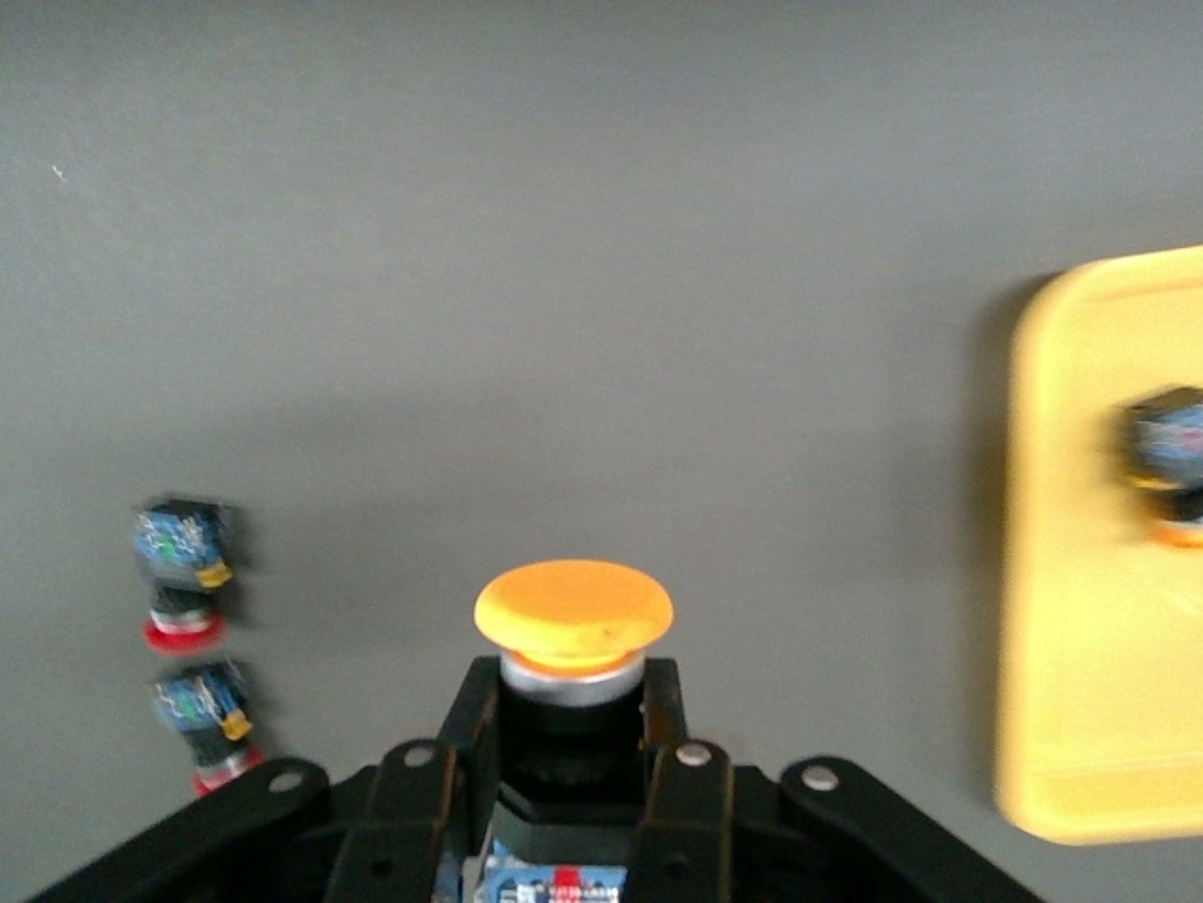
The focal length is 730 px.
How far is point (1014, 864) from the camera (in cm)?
46.7
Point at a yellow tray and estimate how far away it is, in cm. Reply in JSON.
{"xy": [1100, 691], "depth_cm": 42.0}
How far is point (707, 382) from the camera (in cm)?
37.0
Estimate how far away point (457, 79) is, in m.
0.327
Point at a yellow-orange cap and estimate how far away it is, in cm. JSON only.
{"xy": [574, 616], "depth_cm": 13.8}
